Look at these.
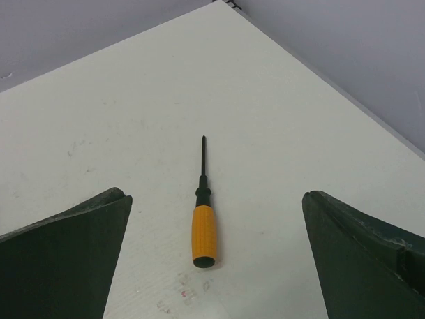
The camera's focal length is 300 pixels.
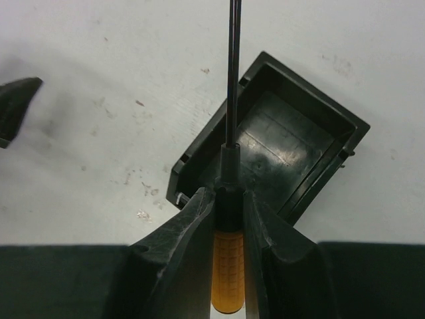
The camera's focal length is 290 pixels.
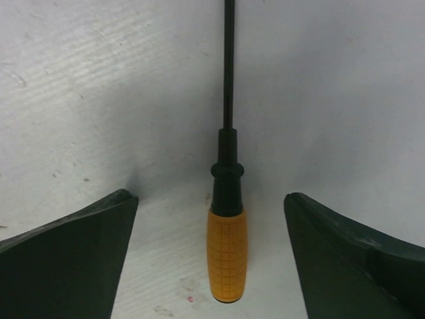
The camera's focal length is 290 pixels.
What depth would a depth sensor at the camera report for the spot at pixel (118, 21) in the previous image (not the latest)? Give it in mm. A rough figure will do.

377

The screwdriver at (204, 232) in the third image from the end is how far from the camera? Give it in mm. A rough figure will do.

265

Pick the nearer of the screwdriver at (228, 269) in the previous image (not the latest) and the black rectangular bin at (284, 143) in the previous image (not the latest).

screwdriver

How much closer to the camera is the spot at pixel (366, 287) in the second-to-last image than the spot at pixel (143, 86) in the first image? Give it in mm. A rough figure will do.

431

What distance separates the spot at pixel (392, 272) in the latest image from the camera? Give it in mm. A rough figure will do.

57

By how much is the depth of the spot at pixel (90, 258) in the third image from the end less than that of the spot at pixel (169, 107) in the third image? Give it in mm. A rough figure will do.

24

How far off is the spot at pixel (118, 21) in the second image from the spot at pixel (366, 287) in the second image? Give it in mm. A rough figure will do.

419

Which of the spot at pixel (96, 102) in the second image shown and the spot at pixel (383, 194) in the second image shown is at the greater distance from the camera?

spot at pixel (96, 102) in the second image shown

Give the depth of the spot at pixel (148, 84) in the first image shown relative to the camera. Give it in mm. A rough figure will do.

461

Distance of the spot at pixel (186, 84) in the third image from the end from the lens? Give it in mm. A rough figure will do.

439

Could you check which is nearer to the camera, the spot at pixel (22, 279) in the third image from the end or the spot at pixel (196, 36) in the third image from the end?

spot at pixel (22, 279) in the third image from the end

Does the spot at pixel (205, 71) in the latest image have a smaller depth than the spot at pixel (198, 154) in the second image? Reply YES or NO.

YES

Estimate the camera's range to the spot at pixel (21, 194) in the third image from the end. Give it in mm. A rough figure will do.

372

